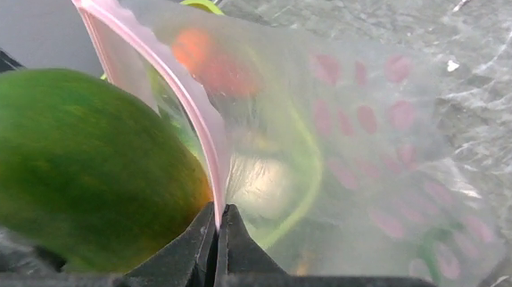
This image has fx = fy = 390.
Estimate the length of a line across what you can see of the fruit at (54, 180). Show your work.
Real size ≈ 5.8 cm
Edge pixels: (23, 237), (110, 83)
Size in the image = √((110 - 23)² + (237 - 83)²) = 177 px
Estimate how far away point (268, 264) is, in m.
0.086
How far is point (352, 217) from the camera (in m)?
0.391
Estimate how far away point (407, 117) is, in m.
0.420
